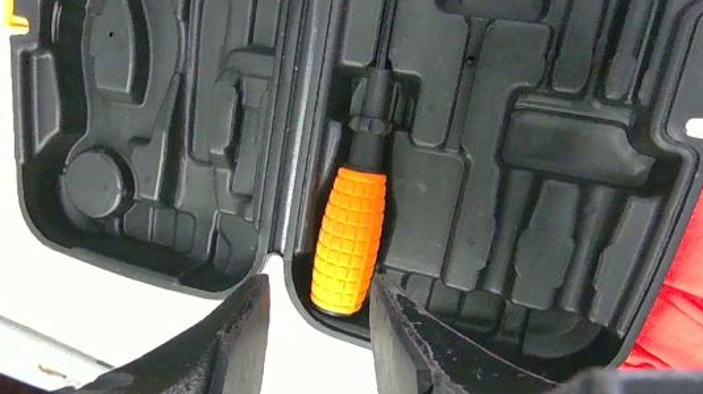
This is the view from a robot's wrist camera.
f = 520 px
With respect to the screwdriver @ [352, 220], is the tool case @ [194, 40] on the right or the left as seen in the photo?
Left.
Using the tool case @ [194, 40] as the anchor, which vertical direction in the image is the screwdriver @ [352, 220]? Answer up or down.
Down.
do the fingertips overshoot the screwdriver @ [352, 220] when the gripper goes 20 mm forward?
No.
